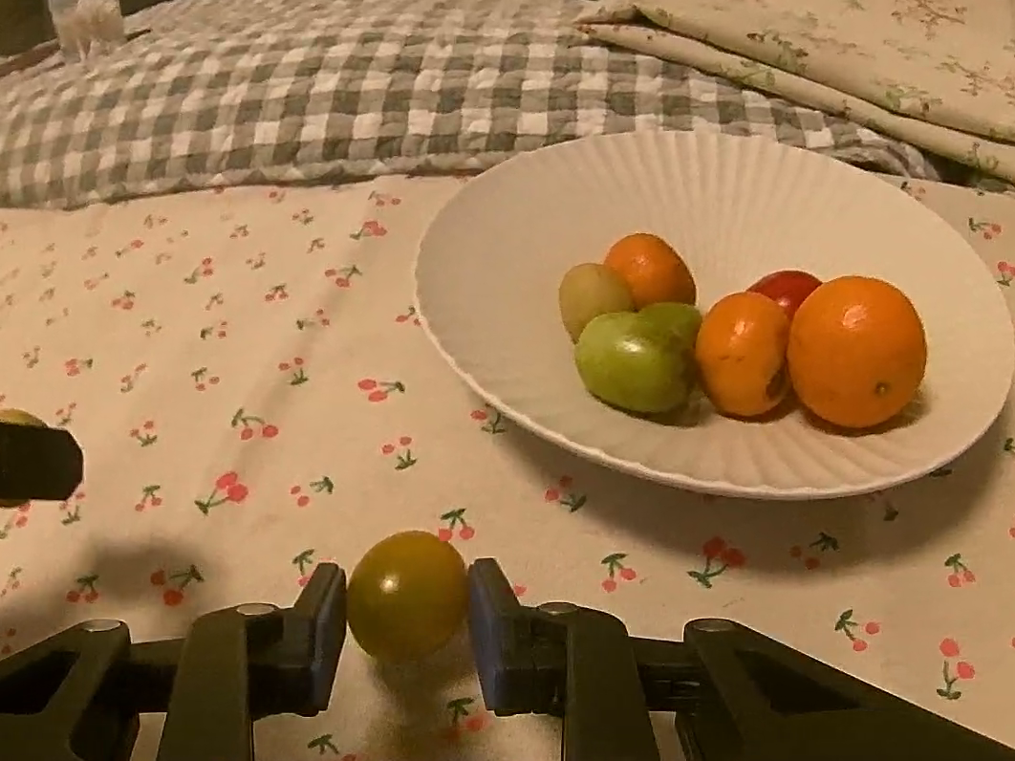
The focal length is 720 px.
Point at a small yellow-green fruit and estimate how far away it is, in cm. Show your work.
Location: (406, 593)
Edges: (408, 531), (408, 661)
Size in the image = 661 - 531 = 130 px
Physical size ≈ 2.6 cm
Depth = focal length × physical size / size in the image = 720 × 2.6 / 130 = 14.4 cm
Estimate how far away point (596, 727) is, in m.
0.067
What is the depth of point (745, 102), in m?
0.332
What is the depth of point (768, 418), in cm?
19.8
